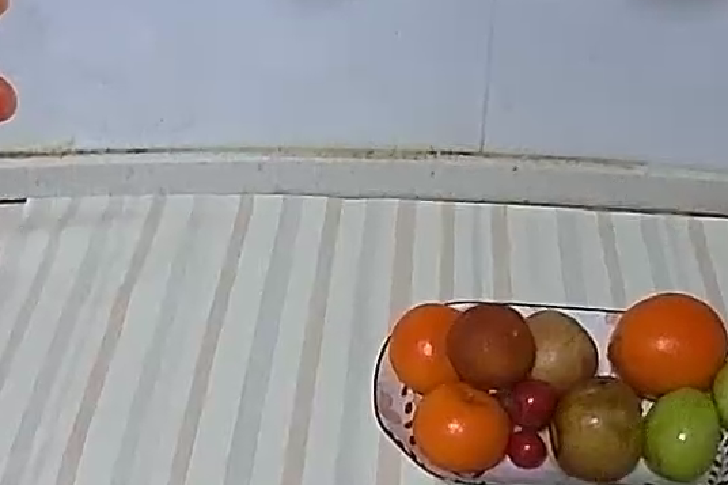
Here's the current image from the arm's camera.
Prompt: Would the left-right distance between the big orange at [667, 345] and the dark reddish fruit at [490, 345] start shrinking if the big orange at [667, 345] rolled toward the right of the picture?
Response: No

Prompt: Swinging the camera left or right: which one points it more at the dark reddish fruit at [490, 345]?
Response: Right

